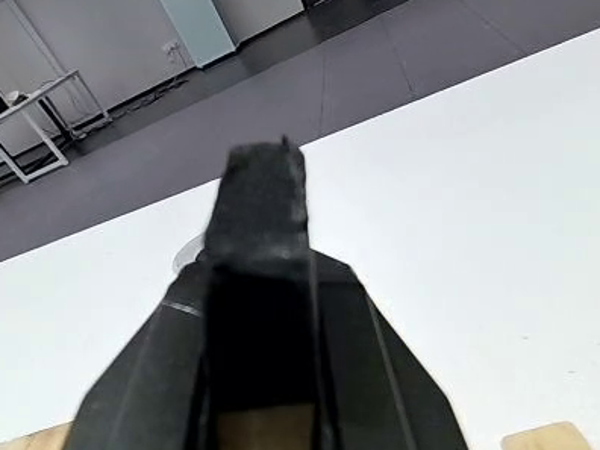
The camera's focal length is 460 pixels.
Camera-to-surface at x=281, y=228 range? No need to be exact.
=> I'd estimate 7 centimetres.
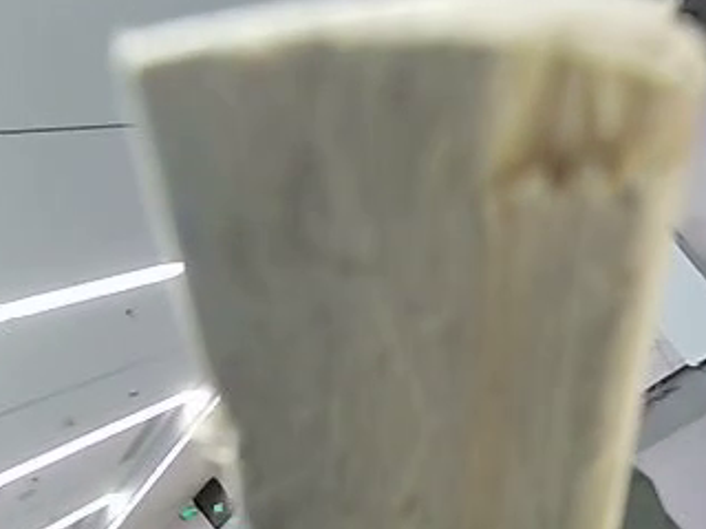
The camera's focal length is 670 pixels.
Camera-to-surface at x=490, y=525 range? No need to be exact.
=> I'd estimate 5 centimetres.
